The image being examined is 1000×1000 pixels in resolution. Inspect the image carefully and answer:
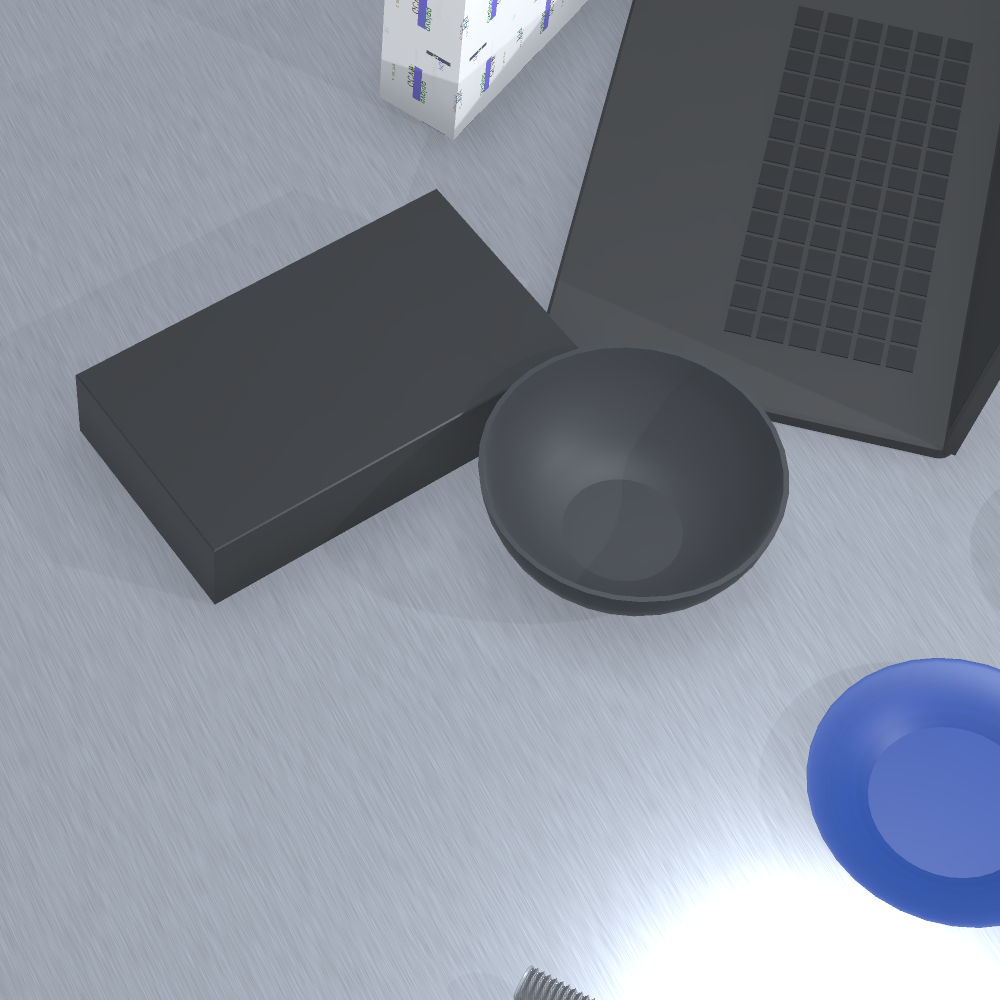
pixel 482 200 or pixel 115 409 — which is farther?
pixel 482 200

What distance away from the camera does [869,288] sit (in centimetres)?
174.0

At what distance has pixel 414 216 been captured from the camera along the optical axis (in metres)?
1.693

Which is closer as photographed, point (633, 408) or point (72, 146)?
point (633, 408)

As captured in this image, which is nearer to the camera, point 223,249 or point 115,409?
point 115,409

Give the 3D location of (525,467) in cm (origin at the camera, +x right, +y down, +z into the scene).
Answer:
(1.4, -1.8, 164.3)

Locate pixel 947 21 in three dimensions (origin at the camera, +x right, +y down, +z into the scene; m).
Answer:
(0.280, -0.300, 1.864)

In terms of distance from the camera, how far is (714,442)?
165.3 centimetres

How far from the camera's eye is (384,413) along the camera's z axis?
5.301 ft

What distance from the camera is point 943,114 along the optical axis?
1819 millimetres

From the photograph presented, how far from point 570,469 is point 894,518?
0.603 ft

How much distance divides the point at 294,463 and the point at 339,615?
0.086 meters

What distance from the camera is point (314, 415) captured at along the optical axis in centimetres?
161.2

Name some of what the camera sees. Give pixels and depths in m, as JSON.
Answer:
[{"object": "laptop", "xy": [803, 208], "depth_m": 1.770}, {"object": "box", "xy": [316, 392], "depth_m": 1.620}]

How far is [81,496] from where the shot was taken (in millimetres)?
1637

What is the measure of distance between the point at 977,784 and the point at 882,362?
27.1 centimetres

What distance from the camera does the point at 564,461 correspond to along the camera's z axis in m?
1.659

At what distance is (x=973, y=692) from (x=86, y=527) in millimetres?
489
